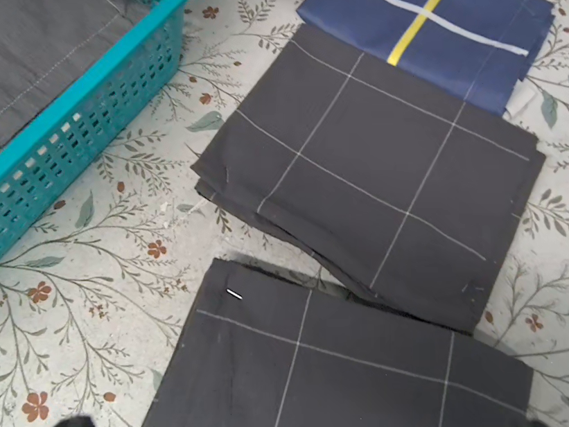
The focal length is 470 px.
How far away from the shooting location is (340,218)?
0.354m

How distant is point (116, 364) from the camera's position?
0.340 metres

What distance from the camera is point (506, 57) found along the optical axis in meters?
0.402

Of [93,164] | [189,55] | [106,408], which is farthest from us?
[189,55]

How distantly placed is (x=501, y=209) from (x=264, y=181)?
0.184 metres

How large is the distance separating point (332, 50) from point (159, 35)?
15.2cm

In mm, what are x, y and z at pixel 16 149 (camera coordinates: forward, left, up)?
(285, 159, 37)

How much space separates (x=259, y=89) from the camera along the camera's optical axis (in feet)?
1.291

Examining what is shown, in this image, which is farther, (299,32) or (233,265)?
(299,32)

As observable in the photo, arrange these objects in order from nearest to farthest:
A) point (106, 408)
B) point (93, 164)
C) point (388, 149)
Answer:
point (106, 408)
point (388, 149)
point (93, 164)

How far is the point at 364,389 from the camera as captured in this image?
0.307 metres

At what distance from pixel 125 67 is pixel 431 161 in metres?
0.241

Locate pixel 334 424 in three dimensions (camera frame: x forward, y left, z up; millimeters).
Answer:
(302, -32, -123)

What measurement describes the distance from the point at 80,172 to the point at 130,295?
0.112 m

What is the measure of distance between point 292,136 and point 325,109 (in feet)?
0.124

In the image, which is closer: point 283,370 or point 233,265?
point 283,370

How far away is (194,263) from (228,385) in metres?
0.092

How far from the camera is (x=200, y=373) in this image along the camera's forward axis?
313 millimetres

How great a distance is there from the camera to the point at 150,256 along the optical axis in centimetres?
36.9

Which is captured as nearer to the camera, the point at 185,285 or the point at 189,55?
the point at 185,285

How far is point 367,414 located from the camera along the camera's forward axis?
30.2cm

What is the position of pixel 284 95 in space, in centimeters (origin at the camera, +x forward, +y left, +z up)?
(39.4, 0.0, 9.5)

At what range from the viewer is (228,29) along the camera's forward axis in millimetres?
453
